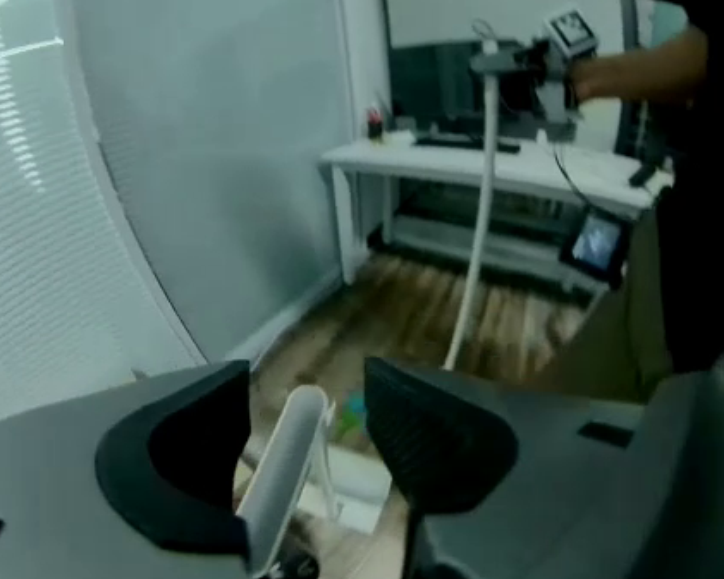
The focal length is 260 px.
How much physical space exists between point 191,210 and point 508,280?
62.09 inches

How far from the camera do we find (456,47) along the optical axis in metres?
0.810

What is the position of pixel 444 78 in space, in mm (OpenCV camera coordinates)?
(418, -926, 934)

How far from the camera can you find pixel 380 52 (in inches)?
44.36

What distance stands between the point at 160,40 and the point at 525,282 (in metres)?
1.900

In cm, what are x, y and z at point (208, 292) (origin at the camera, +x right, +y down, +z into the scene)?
(-54.3, 2.8, 83.1)

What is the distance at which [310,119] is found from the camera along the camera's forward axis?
0.927 m

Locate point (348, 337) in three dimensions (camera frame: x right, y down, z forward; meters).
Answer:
(-0.061, 0.224, 1.212)

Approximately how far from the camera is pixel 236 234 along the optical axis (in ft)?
2.762

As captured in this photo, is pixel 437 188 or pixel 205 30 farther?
pixel 437 188

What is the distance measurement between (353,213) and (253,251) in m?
0.699

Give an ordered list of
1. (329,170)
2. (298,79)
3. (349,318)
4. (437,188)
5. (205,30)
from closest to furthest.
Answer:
(205,30)
(298,79)
(329,170)
(349,318)
(437,188)

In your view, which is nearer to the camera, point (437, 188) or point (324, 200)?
point (324, 200)

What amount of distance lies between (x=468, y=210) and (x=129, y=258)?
83.22 inches

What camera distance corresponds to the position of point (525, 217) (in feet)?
5.876

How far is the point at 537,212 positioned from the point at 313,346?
75.58 inches

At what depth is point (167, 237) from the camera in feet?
2.025

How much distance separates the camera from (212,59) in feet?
1.612

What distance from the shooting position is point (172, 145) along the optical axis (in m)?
0.519

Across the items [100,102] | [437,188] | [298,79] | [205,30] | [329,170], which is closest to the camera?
[100,102]

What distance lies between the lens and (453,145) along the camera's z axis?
0.962 meters

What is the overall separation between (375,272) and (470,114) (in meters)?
0.978

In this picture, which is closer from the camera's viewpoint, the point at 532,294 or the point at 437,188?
the point at 532,294
